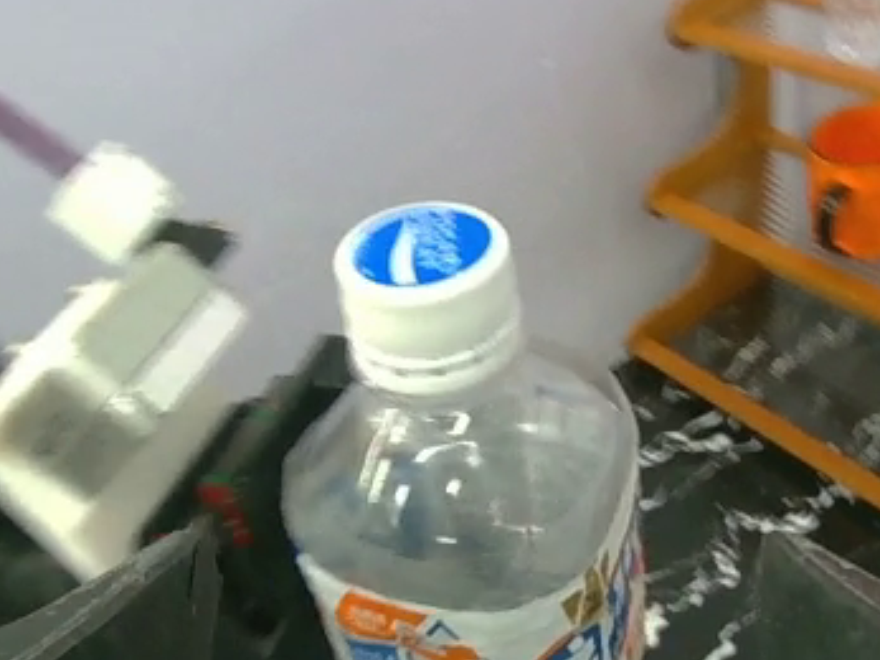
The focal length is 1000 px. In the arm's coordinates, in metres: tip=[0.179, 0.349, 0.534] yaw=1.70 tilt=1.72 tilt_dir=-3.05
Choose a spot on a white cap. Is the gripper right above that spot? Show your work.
White cap: at (422, 270)
Spot straight below the gripper: below the image
Error right in the image ≈ -0.003 m
Error up in the image ≈ 0.042 m
Image right, in the arm's axes = (cos(yaw), sin(yaw)) = (cos(1.70), sin(1.70)) = (-0.129, 0.992)
Image up, in the arm's axes = (-sin(yaw), cos(yaw)) = (-0.992, -0.129)
Move = error right · image right + error up · image up = -0.003 · (-0.129, 0.992) + 0.042 · (-0.992, -0.129) = (-0.041, -0.008) m
Goal = tip + move = (0.179, 0.349) + (-0.041, -0.008) = (0.138, 0.341) m
Distance to move = √((-0.041)² + (-0.008)²) = 0.042 m
Lined up (within 0.02 m)? 0.042 ≥ 0.02, so no
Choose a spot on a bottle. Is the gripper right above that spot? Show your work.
Bottle: at (462, 493)
Spot straight below the gripper: below the image
Error right in the image ≈ -0.005 m
Error up in the image ≈ 0.029 m
Image right, in the arm's axes = (cos(yaw), sin(yaw)) = (cos(1.70), sin(1.70)) = (-0.129, 0.992)
Image up, in the arm's axes = (-sin(yaw), cos(yaw)) = (-0.992, -0.129)
Move = error right · image right + error up · image up = -0.005 · (-0.129, 0.992) + 0.029 · (-0.992, -0.129) = (-0.028, -0.009) m
Goal = tip + move = (0.179, 0.349) + (-0.028, -0.009) = (0.151, 0.340) m
Distance to move = √((-0.028)² + (-0.009)²) = 0.029 m
Lined up (within 0.02 m)? 0.029 ≥ 0.02, so no
